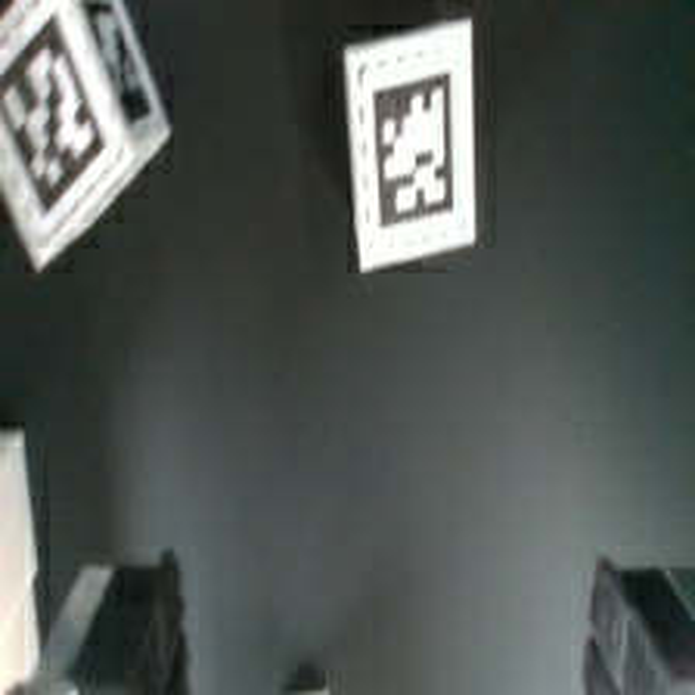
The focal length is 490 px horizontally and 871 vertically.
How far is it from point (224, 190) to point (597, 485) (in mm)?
146

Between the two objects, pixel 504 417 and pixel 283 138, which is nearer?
pixel 283 138

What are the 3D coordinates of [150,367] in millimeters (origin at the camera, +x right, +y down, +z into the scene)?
(-68, 5, 164)

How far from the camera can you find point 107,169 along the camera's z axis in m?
0.123

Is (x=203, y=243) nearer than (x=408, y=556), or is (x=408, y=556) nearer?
(x=203, y=243)

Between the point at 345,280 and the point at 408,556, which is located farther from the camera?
the point at 408,556

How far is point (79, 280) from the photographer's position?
0.518ft

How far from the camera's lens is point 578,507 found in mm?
184

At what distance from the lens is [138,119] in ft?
0.437

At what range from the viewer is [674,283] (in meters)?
0.170

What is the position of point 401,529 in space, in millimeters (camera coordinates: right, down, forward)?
(18, 39, 181)

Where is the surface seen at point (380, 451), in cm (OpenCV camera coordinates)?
(1.0, 2.2, 17.5)

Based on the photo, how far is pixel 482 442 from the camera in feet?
0.580

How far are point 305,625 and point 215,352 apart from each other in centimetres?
6.9

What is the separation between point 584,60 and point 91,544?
19.0 centimetres

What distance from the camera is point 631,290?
169 mm

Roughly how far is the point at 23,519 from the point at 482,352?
161 mm

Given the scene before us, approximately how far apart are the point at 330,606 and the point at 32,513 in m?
0.107

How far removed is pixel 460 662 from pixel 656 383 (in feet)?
0.305

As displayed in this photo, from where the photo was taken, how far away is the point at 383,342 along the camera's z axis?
0.168 m

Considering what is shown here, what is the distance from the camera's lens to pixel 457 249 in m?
0.163
